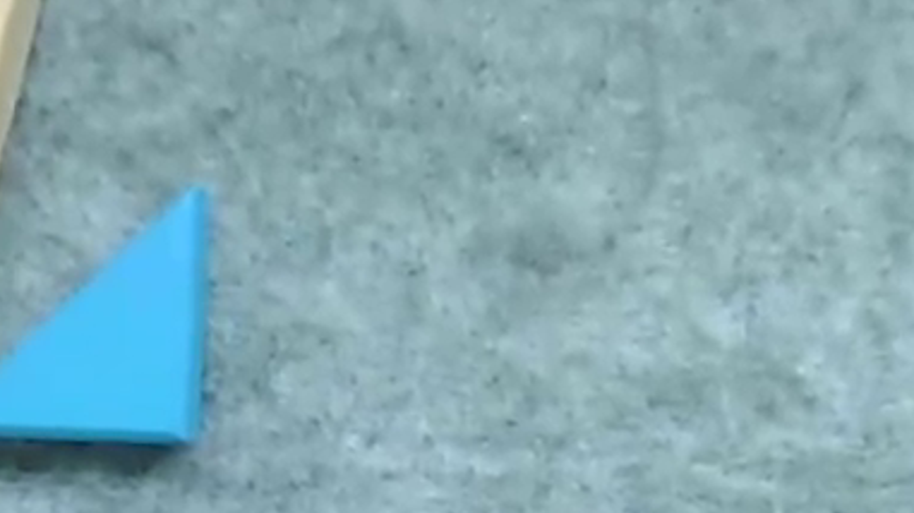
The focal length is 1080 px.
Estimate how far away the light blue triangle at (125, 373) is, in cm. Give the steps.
Physical size ≈ 2.5 cm
Endpoints: (63, 305), (188, 441)
Size in the image = √((188 − 63)² + (441 − 305)²) = 185 px
Depth = focal length × physical size ÷ size in the image = 1080 × 2.5 ÷ 185 = 14.6 cm
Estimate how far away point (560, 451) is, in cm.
14.9
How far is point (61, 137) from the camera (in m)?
0.155
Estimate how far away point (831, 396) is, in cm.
15.0
